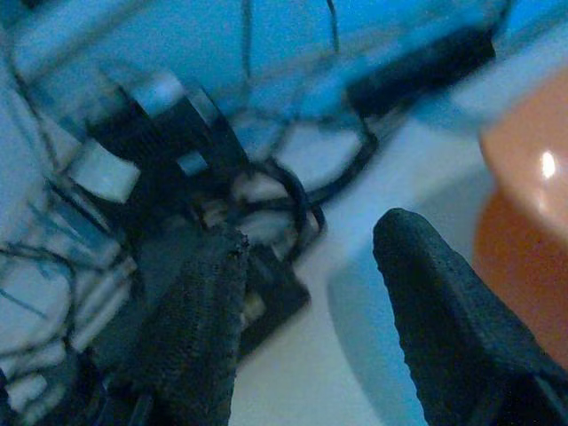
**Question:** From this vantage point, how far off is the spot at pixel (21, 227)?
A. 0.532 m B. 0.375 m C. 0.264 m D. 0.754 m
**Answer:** B

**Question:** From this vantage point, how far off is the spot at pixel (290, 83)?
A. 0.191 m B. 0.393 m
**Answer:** B

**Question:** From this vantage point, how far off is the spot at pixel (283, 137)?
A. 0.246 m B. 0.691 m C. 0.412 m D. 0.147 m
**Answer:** C

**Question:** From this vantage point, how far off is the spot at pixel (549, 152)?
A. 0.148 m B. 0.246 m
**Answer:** A

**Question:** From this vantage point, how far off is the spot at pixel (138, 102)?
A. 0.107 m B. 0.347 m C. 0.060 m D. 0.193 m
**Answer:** B

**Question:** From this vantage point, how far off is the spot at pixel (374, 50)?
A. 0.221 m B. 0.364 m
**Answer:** B

